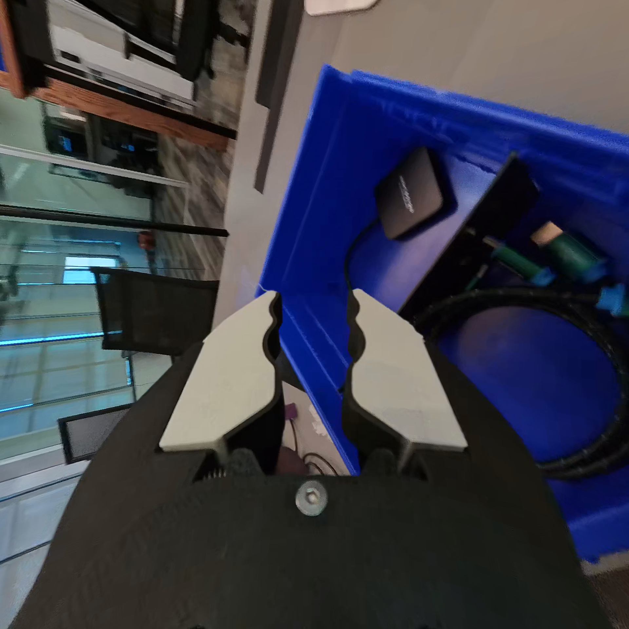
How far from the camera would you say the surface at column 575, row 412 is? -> roughly 16.6 cm
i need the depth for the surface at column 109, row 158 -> roughly 458.2 cm
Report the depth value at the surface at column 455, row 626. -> roughly 3.6 cm
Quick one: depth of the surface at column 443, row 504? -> roughly 4.8 cm
